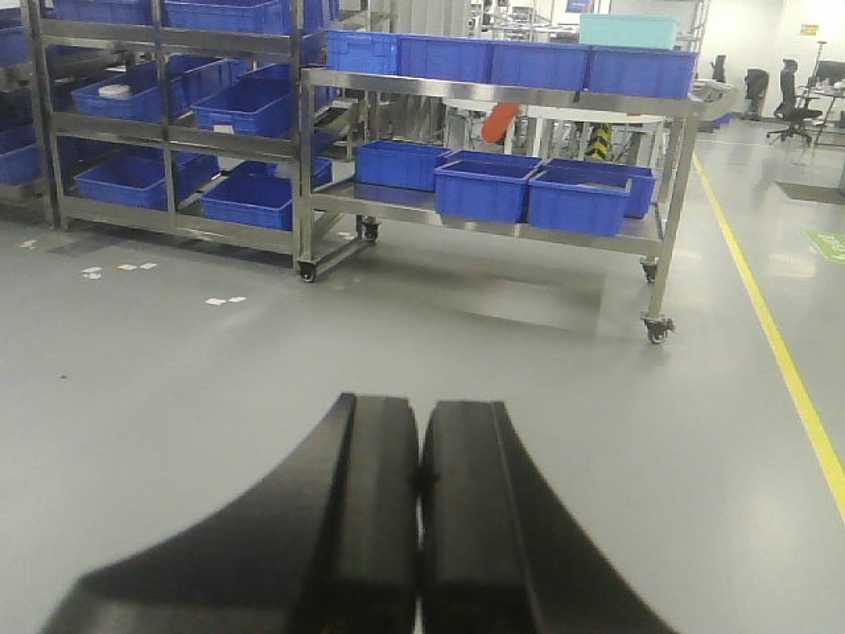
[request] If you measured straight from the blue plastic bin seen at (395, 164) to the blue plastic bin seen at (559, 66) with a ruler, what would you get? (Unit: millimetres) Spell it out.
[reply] Eight hundred fifty-three millimetres
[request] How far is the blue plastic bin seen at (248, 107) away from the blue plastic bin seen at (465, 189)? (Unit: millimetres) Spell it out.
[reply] One thousand one hundred twenty-six millimetres
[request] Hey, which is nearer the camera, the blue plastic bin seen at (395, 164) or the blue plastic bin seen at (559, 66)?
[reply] The blue plastic bin seen at (559, 66)
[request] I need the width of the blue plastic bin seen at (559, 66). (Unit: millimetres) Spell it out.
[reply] One hundred thirty-seven millimetres
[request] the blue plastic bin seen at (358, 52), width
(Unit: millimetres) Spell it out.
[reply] One hundred forty-five millimetres
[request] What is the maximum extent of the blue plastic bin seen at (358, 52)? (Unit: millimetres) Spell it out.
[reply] Two hundred sixty-five millimetres
